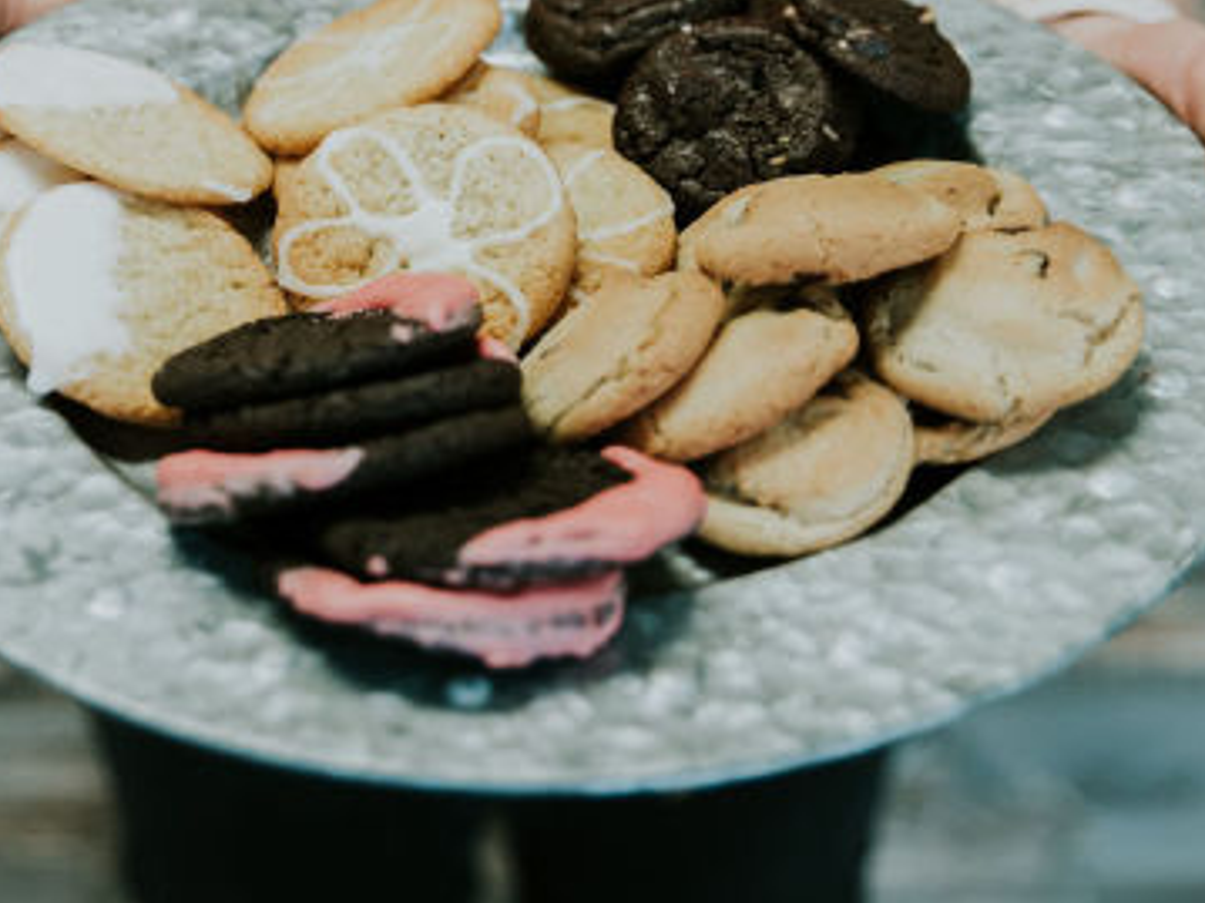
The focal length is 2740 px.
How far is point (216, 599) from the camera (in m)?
0.517
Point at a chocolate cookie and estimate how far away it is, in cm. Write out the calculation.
Pixel: (330, 468)
Edges: (159, 498), (532, 431)
Apparent size = √((532 - 159)² + (498 - 431)²) = 379 px
True size ≈ 7.1 cm
Distance = focal length × true size / apparent size = 2740 × 7.1 / 379 = 51.3 cm
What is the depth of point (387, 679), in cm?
50.5
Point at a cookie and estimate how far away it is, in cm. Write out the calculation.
Pixel: (525, 525)
Edges: (320, 555), (703, 495)
Apparent size = √((703 - 320)² + (555 - 495)²) = 388 px
True size ≈ 7.2 cm
Distance = focal length × true size / apparent size = 2740 × 7.2 / 388 = 50.8 cm
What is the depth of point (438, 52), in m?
0.643
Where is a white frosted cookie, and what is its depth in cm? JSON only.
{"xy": [119, 122], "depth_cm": 60.4}
